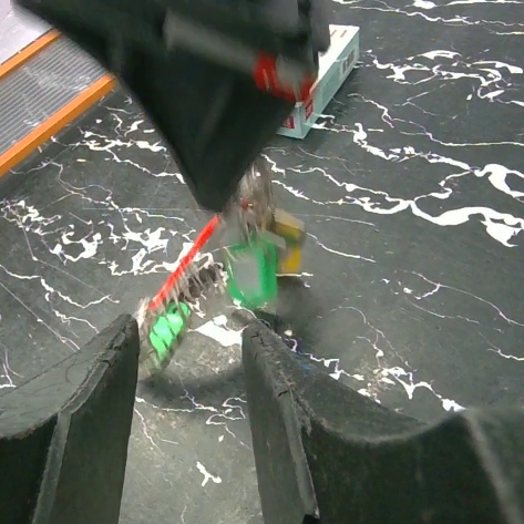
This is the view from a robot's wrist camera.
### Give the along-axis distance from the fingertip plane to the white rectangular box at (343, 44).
31.2 centimetres

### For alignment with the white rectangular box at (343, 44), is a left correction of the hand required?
No

